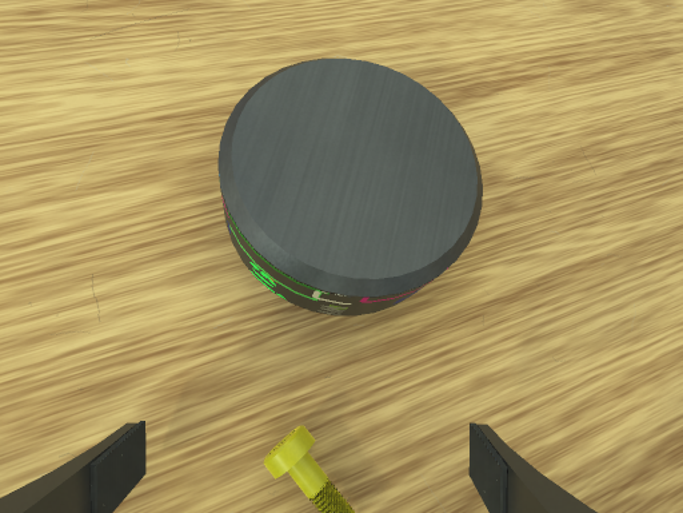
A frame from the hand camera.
What's the sideways correction so the jaws line up with point (x=31, y=142)? (Unit: millimeters) Say it as you would aloud.
Answer: Ninety-nine millimetres to the left
What translation of the gripper, in its own frame, lands the fingertips on point (x=224, y=150)? (Unit: millimeters) Say it as you would aloud.
Answer: Twenty-five millimetres to the left, eighty-three millimetres up and eleven millimetres forward
What lateral offset separates the can at pixel (x=347, y=185) from the gripper's fingertips? (Unit: millimeters) Say it as you would aloud.
Answer: Eleven millimetres to the right
Calculate the gripper-frame translation, excluding approach, that aligns the gripper with the bolt at pixel (x=306, y=472). (Unit: millimeters) Say it as you would aloud.
Answer: One millimetre to the left and eight millimetres down
Sideways and up-down adjustment to point the claw at point (x=254, y=413)? (Unit: millimeters) Say it as you would aloud.
Answer: Eighteen millimetres to the left and three millimetres up
